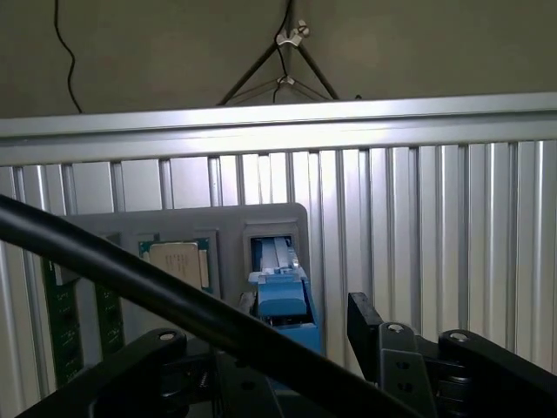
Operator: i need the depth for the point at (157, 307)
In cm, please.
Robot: 6.3 centimeters from the camera.
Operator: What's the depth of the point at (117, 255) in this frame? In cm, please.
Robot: Approximately 6.2 centimeters.
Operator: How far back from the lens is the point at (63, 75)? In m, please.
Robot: That's 1.062 meters.
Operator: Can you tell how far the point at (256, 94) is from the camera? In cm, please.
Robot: It's 100.7 centimeters away.
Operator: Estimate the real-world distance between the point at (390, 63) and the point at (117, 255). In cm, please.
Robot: I'd say 119.7 centimeters.
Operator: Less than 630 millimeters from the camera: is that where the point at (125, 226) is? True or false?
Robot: True
